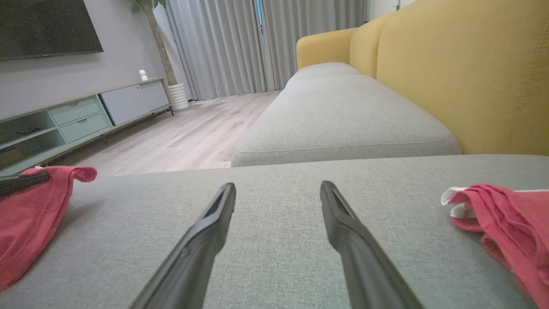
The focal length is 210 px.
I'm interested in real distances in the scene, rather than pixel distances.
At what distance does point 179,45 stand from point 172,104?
1276 millimetres

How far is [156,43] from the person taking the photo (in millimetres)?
2782

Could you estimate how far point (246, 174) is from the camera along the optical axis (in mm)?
351

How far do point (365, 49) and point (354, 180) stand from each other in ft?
5.233

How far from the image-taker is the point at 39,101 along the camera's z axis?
1.703 metres

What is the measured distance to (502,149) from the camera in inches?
15.87

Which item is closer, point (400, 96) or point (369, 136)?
point (369, 136)

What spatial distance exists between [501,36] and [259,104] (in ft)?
8.012

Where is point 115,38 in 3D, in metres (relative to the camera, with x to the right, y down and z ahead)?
(-1.882, -1.578, 2.416)

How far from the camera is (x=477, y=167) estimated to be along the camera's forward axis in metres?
0.283

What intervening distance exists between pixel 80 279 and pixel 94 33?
2954 millimetres

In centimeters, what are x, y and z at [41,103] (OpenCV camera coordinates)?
(-201.0, -58.8, 171.9)

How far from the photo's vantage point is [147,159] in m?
1.579

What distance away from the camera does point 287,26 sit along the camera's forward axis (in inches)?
119.84

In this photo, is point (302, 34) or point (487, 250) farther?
point (302, 34)

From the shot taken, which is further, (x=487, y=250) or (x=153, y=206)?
(x=153, y=206)

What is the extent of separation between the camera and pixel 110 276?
0.196 metres
